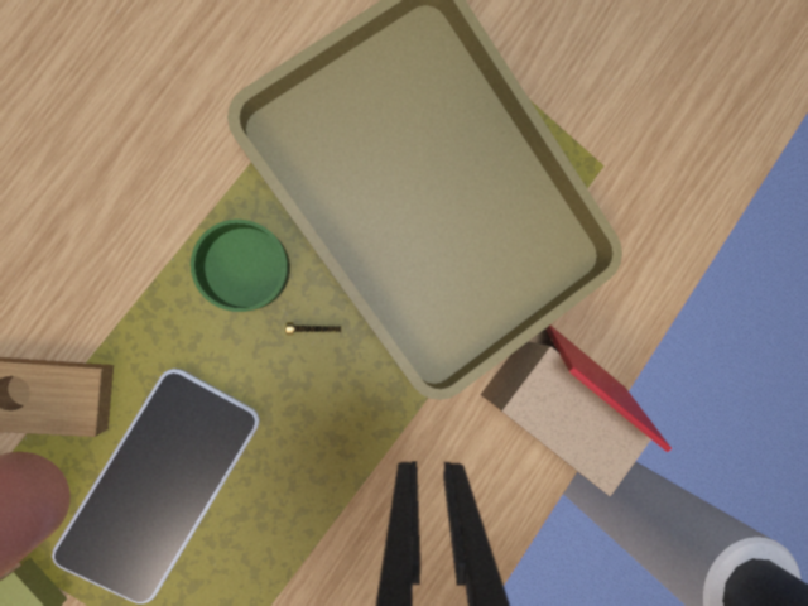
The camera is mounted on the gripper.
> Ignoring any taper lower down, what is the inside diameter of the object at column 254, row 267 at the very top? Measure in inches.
2
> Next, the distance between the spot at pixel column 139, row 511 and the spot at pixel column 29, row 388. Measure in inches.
4
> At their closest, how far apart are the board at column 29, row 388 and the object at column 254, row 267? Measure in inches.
3
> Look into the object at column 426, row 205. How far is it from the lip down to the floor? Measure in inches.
1
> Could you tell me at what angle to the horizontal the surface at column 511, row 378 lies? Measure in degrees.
90
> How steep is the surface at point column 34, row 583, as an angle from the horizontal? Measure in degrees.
89
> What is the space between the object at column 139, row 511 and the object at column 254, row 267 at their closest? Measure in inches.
2
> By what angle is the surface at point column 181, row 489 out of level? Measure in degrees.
0
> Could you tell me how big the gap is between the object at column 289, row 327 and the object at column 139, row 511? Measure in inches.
2
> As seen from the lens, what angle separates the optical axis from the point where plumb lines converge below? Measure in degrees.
8
